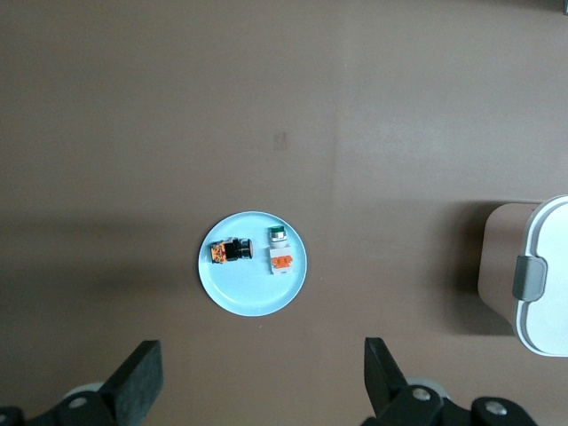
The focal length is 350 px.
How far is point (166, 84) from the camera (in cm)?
55.5
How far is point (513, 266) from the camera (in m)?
0.51
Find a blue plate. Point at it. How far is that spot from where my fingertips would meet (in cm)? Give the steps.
Where the fingertips would meet: pixel (265, 346), depth ≈ 16.4 cm
Blue plate: pixel (253, 293), depth ≈ 60.5 cm
Forward = object depth - fingertip depth = 60.5 - 16.4 = 44.1 cm
Right of the fingertips ≈ -4.9 cm
Down from the fingertips ≈ 7.2 cm
Total distance = √(forward² + right² + down²) = √(44.1² + (-4.9)² + 7.2²) = 45.0 cm
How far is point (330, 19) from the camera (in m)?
0.56
